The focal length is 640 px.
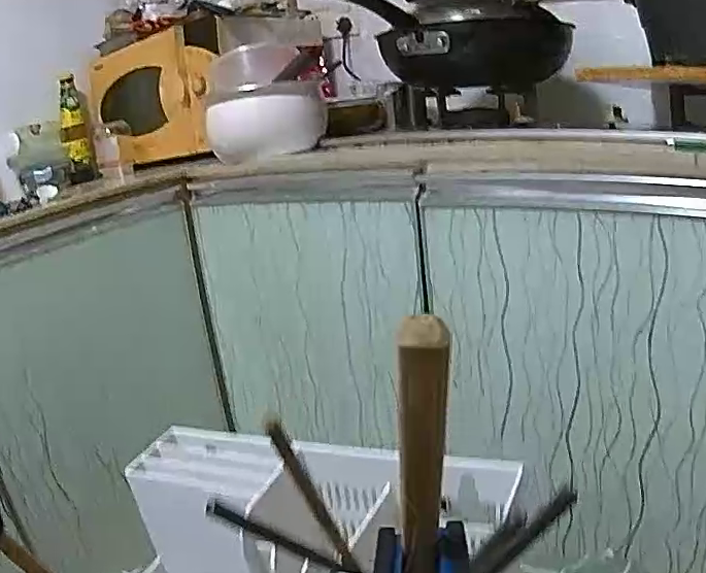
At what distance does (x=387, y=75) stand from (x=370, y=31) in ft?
0.650

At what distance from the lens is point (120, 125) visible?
1.292 metres

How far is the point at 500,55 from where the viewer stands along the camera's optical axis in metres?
0.888

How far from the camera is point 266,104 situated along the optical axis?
2.939ft

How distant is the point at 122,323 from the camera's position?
3.155ft

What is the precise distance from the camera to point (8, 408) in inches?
31.85

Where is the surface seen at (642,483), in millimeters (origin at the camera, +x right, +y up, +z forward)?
(338, -223, 658)

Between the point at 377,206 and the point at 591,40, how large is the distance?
0.637 meters

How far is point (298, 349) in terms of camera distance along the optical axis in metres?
0.966

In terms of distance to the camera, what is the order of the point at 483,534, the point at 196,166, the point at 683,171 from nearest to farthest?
the point at 483,534
the point at 683,171
the point at 196,166

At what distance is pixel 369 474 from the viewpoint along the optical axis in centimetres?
36.5

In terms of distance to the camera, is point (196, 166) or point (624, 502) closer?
point (624, 502)

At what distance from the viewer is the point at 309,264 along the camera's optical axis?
901mm

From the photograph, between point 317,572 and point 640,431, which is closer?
point 317,572

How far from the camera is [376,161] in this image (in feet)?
2.563

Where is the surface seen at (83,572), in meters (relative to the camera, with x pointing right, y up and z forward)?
(-0.457, -0.448, 0.901)

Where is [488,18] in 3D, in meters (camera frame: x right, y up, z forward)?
(0.184, 0.396, 0.850)

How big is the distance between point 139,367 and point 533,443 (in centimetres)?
62.9

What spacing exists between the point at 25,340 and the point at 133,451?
0.277 m

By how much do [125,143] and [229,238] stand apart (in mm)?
511

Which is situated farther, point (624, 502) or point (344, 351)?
point (344, 351)

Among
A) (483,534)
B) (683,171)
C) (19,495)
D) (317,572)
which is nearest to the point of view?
(317,572)

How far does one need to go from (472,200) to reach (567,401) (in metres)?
0.258
